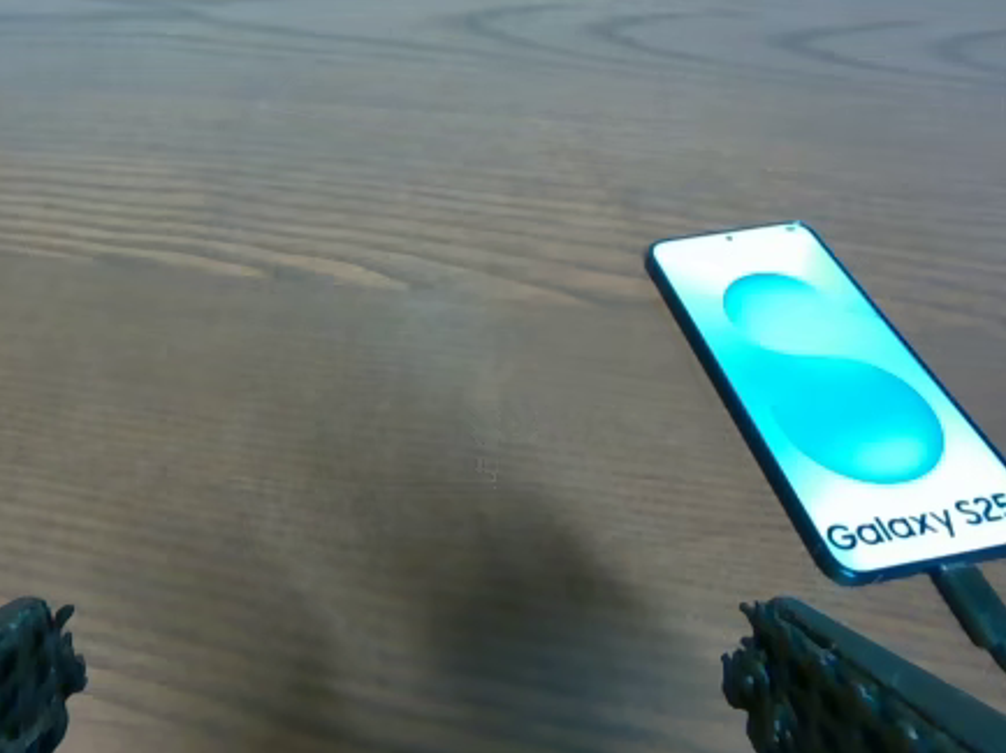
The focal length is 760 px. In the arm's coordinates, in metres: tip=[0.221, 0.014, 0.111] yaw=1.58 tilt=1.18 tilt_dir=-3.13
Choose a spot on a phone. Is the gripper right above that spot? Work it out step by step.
Phone: at (907, 501)
Going straight down, the gripper lands: below the image
Offset right in the image ≈ 0.162 m
Offset up in the image ≈ 0.091 m
Image right, in the arm's axes = (cos(yaw), sin(yaw)) = (cos(1.58), sin(1.58)) = (-0.009, 1.000)
Image up, in the arm's axes = (-sin(yaw), cos(yaw)) = (-1.000, -0.009)
Move = offset right × image right + offset up × image up = 0.162 × (-0.009, 1.000) + 0.091 × (-1.000, -0.009) = (-0.092, 0.161) m
Goal = tip + move = (0.221, 0.014) + (-0.092, 0.161) = (0.129, 0.175) m
Length of the move = √((-0.092)² + 0.161²) = 0.185 m
Lined up (within 0.02 m)? 0.185 ≥ 0.02, so no
